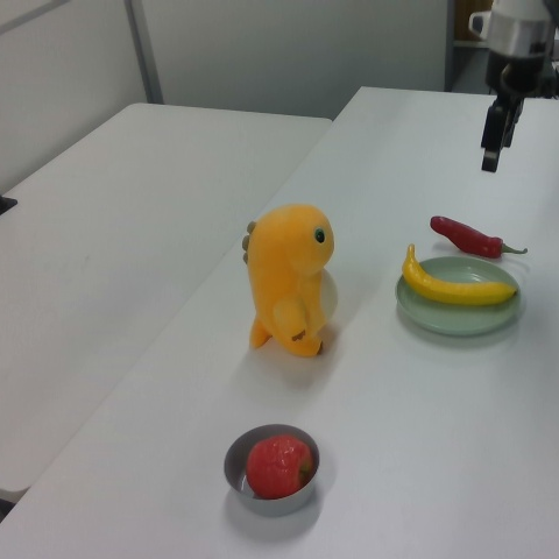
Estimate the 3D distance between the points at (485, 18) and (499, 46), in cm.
5.6
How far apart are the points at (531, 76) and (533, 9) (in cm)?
9.2
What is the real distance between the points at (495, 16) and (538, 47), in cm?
6.9
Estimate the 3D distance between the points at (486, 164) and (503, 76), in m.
0.13
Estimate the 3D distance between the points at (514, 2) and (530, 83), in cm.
11.3
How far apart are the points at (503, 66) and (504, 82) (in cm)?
2.1
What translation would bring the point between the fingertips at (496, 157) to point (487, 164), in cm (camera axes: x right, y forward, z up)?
-2.5, -4.7, -1.8
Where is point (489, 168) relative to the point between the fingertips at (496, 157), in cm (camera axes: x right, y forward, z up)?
-2.2, -4.8, -2.3
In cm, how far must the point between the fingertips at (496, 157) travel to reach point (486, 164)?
5.9
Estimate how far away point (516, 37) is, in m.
0.93
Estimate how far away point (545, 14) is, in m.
0.91
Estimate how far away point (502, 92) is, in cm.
98.1
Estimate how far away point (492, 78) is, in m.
0.98
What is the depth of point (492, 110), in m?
0.97
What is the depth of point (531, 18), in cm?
90.9
